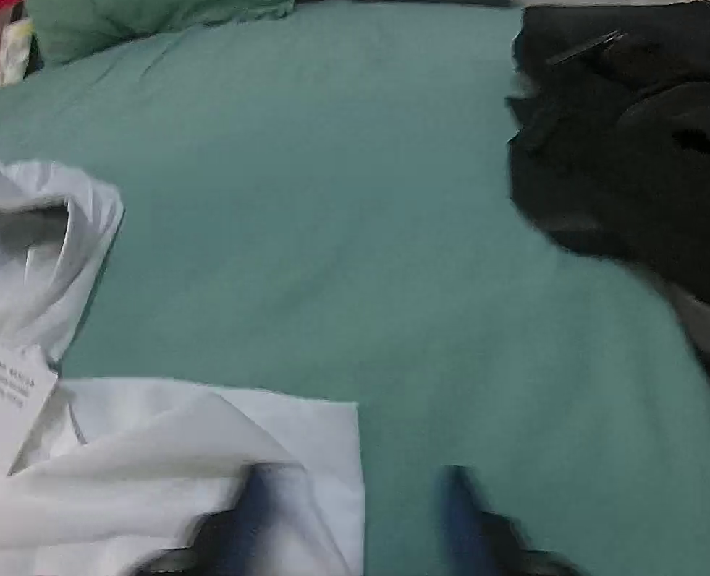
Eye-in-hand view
The point at x=12, y=106 sits deeper in the scene than the point at x=349, y=542, by 47 centimeters.
The point at x=451, y=22 sits deeper in the scene than the point at x=233, y=530, by 54 centimeters.
The point at x=123, y=236 sits deeper in the scene than the point at x=197, y=406, by 10 centimeters.
The distance from the camera to the point at x=51, y=351 is 16 centimeters.
distance from the point at x=12, y=106 to the point at x=349, y=542 is roughly 87 centimeters
